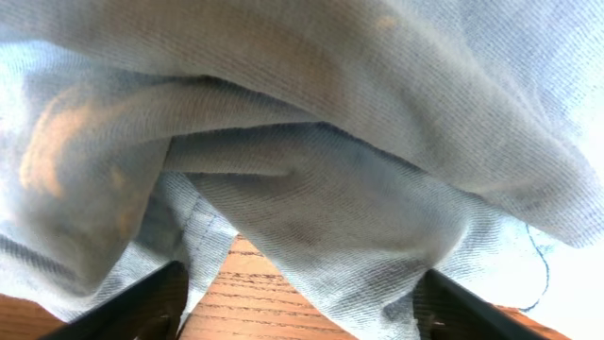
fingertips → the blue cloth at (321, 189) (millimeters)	33
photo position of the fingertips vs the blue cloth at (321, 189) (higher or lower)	lower
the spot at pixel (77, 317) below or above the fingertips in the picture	below
